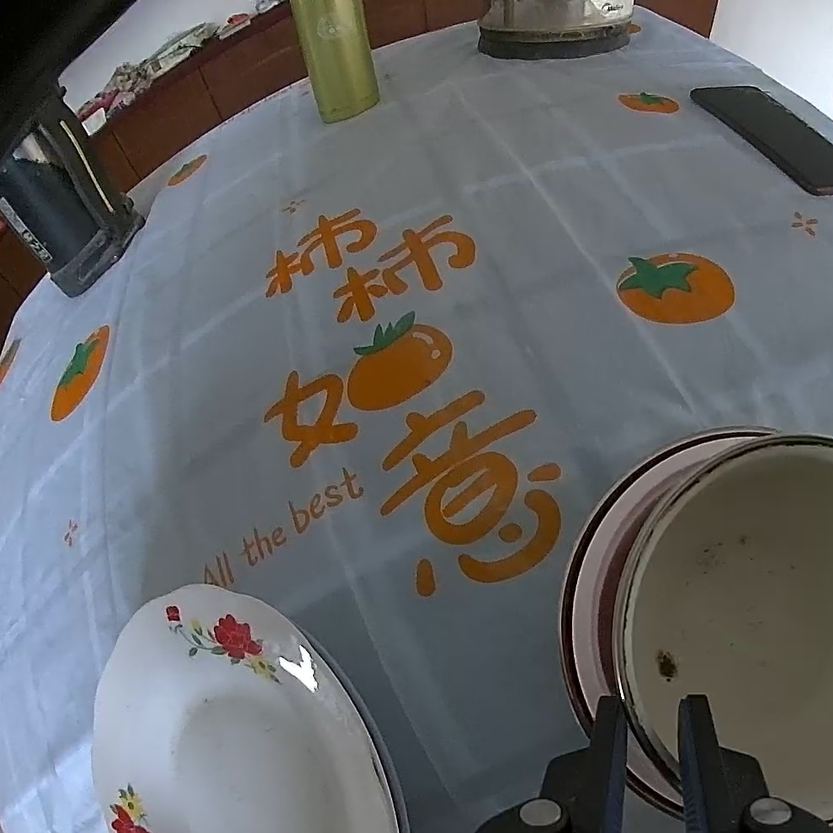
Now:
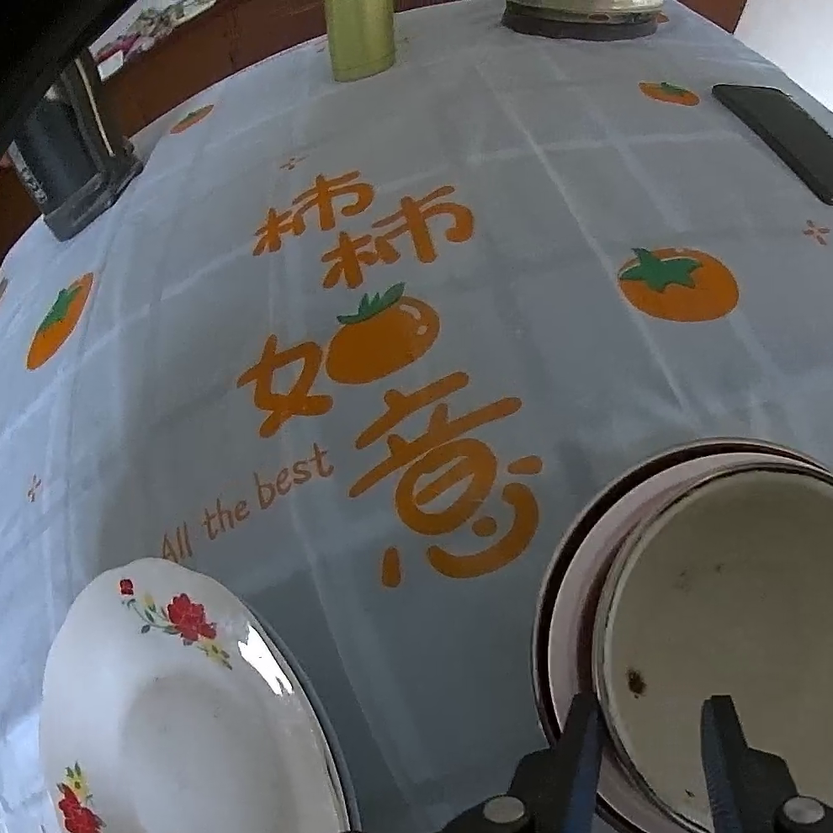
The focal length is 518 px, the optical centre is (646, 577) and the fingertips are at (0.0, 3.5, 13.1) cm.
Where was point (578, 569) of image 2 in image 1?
[592, 566]
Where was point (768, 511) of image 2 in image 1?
[786, 484]
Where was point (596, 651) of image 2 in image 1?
[617, 651]
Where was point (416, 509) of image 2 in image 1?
[445, 521]
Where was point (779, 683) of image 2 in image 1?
[809, 656]
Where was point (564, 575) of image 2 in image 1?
[578, 573]
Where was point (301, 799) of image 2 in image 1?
[351, 803]
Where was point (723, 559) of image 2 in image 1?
[746, 533]
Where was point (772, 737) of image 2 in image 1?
[795, 711]
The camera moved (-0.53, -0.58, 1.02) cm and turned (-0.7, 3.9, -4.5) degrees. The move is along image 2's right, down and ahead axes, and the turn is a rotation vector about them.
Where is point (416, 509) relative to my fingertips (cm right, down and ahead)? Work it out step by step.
Match in image 1: (445, 521)
Lens distortion: too large to triangulate
Estimated depth: about 18.8 cm
Right of the camera: about -9.0 cm
Down from the camera: about -2.7 cm
Offset = (right, down, depth) - fingertips = (-9.0, -2.7, 18.8) - (0.0, 3.5, 13.1) = (-9.0, -6.2, 5.7) cm
Between the fingers? no
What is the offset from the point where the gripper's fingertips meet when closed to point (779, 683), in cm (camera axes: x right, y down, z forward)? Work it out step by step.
Match in image 1: (809, 656)
Lens distortion: small
Without the rotation = (809, 656) rotated by (0.7, -3.9, 4.5) degrees = (765, 659)
Shift in y = 659 - 683 = -24 px
Pixels from centre = 659 - 577 = 82 px
Depth = (focal length * move down - pixels from centre * move ahead) / shift = (518 * (-0.58) - 82 * 1.02) / (-24) = (-300.44 - 83.64) / (-24) = -384.08 / (-24) = 16.0 cm
Right of the camera: about 4.3 cm
Down from the camera: about 3.4 cm
Offset = (right, down, depth) - fingertips = (4.3, 3.4, 16.0) - (0.0, 3.5, 13.1) = (4.3, -0.1, 2.9) cm
Between the fingers? no
